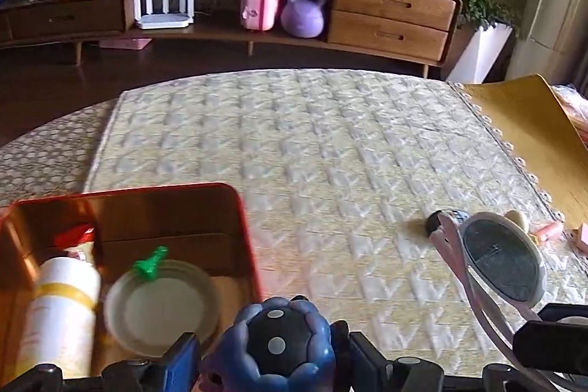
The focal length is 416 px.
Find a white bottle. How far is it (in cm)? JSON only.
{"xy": [62, 311], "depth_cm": 22.5}
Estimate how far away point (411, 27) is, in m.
1.441
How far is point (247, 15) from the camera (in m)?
1.465
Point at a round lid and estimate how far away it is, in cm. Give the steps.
Pixel: (164, 308)
Edge pixels: (104, 323), (217, 294)
Span in pixels = sqrt((217 - 104)^2 + (323 - 294)^2) = 117 px
Actual span ≈ 7.6 cm
Depth = focal length * actual span / span in pixels = 416 * 7.6 / 117 = 27.0 cm
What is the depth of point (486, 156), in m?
0.476
